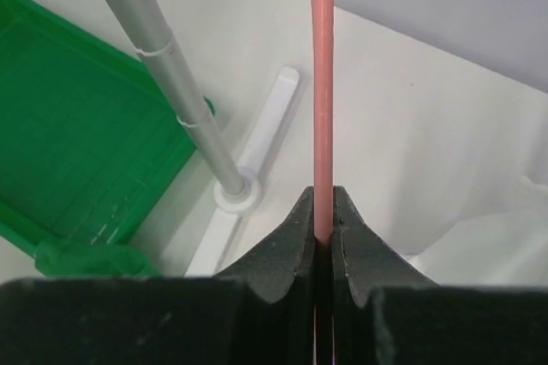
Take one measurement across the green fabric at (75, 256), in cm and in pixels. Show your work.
Real size ≈ 10.7 cm
Endpoints: (36, 256), (145, 256)
Size in pixels = 145 - 36 = 109 px
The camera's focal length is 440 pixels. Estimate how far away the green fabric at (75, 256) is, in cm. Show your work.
Depth = focal length * real size / size in pixels = 440 * 10.7 / 109 = 43.2 cm
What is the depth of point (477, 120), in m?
0.61
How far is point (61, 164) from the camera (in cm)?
54.9
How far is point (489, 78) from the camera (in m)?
0.64
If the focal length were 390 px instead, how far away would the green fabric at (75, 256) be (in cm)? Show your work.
Depth = focal length * real size / size in pixels = 390 * 10.7 / 109 = 38.3 cm
